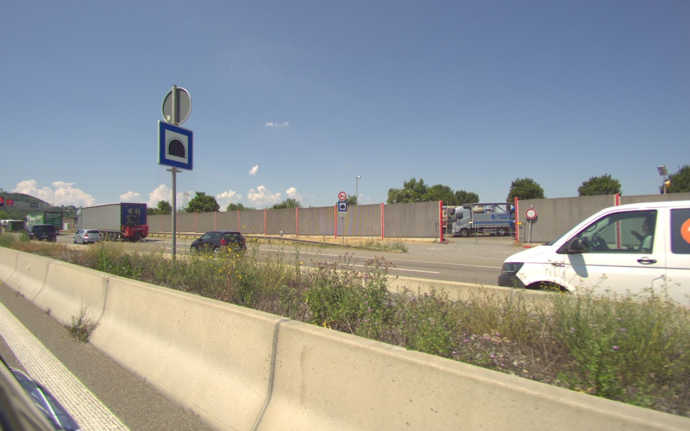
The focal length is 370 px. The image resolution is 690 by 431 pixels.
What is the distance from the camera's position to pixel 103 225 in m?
40.2

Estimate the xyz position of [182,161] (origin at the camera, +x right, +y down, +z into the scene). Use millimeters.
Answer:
(-3340, -1089, 7493)

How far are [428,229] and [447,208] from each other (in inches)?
93.3

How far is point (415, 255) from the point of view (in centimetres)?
2209

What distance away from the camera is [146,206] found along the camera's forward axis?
126ft

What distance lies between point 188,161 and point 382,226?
28.5 metres

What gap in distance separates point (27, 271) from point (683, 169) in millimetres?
79894

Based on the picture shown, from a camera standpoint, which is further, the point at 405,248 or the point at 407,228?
the point at 407,228

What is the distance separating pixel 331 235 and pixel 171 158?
32249mm

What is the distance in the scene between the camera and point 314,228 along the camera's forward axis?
1605 inches

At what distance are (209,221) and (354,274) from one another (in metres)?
47.6

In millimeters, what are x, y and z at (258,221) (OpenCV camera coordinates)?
(-11253, 716, 47518)

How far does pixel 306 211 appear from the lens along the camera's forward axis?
4173 centimetres

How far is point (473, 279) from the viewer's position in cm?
1146

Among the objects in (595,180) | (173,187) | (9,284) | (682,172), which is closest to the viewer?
(173,187)

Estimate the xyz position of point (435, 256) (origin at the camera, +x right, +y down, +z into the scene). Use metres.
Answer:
(5.36, 2.35, 21.76)

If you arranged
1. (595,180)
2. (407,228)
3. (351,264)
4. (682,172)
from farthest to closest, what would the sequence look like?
(595,180) → (682,172) → (407,228) → (351,264)

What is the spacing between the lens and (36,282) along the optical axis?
736 centimetres

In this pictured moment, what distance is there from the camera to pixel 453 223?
44.1 m

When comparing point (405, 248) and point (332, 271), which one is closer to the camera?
point (332, 271)

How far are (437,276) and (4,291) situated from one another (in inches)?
454

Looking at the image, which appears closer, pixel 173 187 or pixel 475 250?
pixel 173 187

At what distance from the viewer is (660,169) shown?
2451 centimetres
